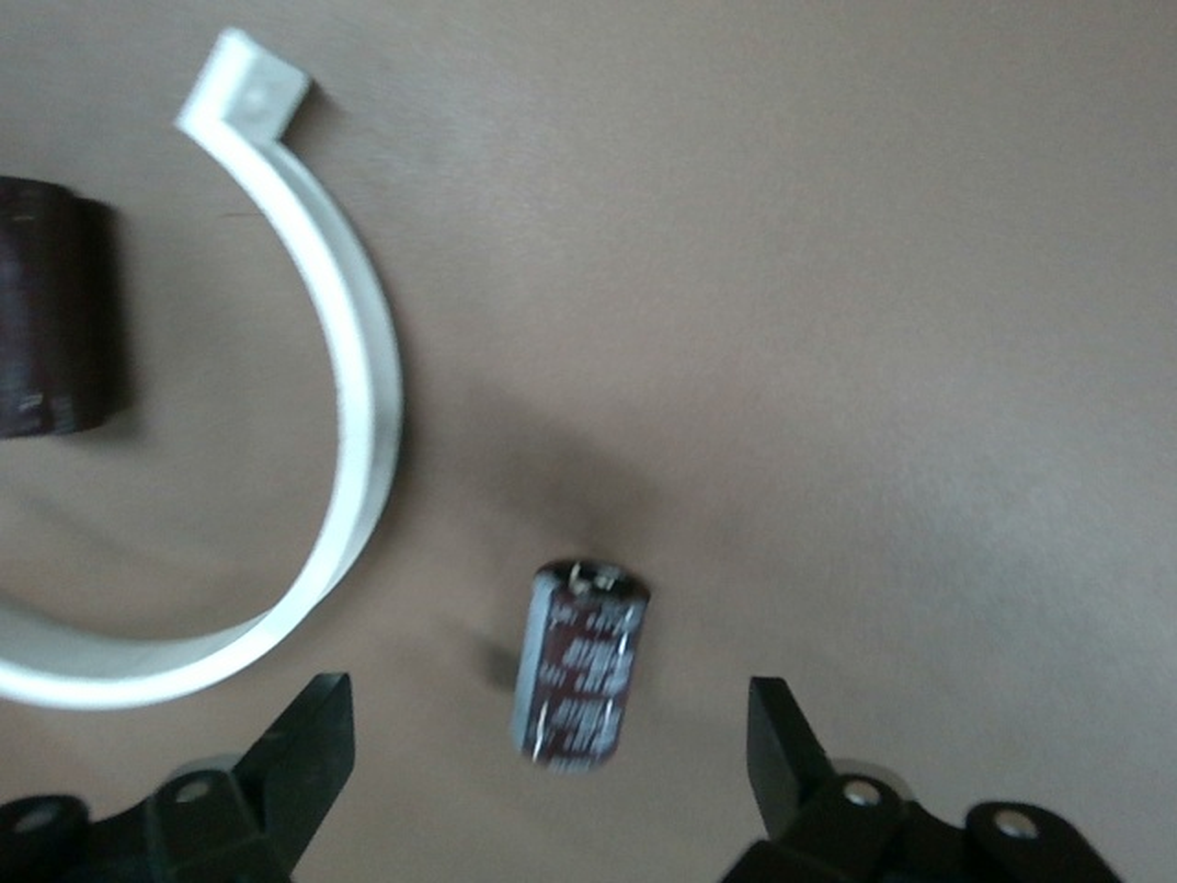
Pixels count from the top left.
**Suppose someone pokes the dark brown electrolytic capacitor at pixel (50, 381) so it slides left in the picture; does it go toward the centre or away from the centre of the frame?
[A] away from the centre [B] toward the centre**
[A]

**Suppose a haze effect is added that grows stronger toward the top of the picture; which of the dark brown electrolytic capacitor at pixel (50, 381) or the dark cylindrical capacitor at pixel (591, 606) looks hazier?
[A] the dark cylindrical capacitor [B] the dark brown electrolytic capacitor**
[B]

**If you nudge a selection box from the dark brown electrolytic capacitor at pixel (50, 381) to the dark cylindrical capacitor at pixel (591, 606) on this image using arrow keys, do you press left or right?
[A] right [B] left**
[A]

